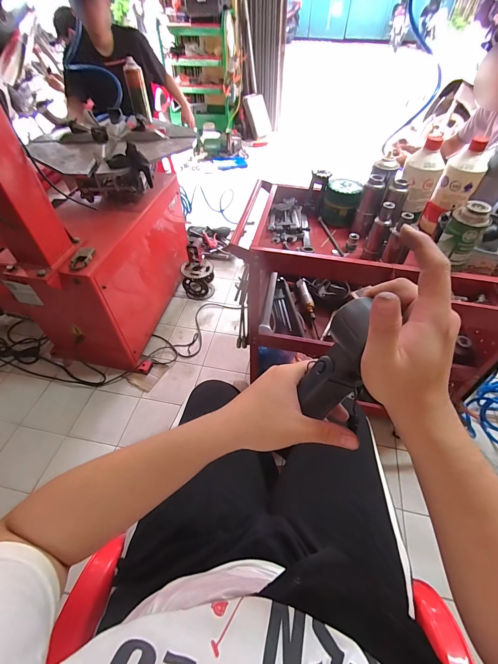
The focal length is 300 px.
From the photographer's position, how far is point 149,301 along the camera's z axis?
150.7 centimetres

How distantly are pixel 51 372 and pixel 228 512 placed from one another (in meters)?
1.21

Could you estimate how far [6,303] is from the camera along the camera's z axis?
1213 millimetres

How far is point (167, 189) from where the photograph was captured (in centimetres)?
138.7

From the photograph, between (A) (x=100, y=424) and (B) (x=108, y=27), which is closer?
(A) (x=100, y=424)

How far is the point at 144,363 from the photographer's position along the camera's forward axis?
4.383 feet

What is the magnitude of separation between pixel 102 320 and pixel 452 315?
3.687ft

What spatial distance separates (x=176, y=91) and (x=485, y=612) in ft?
9.77

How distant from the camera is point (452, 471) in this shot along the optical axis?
9.63 inches

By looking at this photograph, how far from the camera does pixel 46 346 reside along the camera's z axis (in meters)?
1.38

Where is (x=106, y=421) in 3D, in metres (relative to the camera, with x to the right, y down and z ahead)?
(-0.570, 0.358, 1.201)

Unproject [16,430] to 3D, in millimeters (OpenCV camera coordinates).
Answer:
(-892, 377, 1155)

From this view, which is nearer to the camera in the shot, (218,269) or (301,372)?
(301,372)

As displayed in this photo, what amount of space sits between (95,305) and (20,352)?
2.278 ft

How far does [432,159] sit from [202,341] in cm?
109.4

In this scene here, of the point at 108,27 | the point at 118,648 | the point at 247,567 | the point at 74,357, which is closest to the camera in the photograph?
the point at 118,648

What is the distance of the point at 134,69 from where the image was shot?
1.21 metres

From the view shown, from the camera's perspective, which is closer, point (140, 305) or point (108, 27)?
point (140, 305)

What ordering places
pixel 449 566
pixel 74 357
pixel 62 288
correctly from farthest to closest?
pixel 74 357, pixel 62 288, pixel 449 566

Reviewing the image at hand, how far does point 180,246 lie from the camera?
1889mm

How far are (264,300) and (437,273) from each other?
32.02 inches

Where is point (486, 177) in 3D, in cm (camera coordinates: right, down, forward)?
(58.4, -38.1, 73.9)

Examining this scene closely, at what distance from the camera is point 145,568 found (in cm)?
42.8
